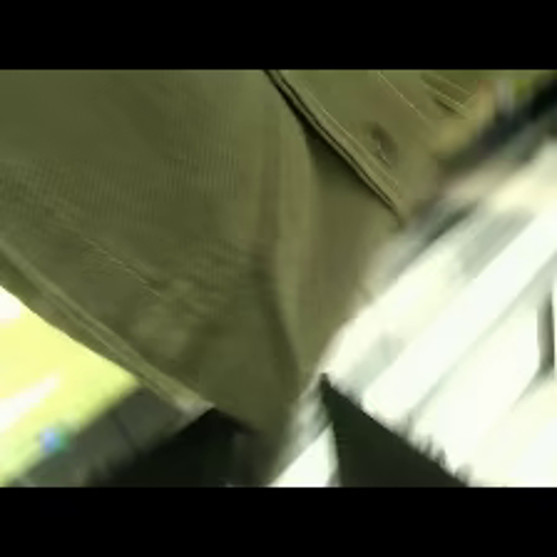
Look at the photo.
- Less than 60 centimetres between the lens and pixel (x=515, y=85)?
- Yes
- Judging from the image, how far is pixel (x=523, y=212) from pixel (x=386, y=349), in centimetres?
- Around 18.3 centimetres
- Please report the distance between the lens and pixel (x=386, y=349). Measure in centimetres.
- Around 41.4 centimetres
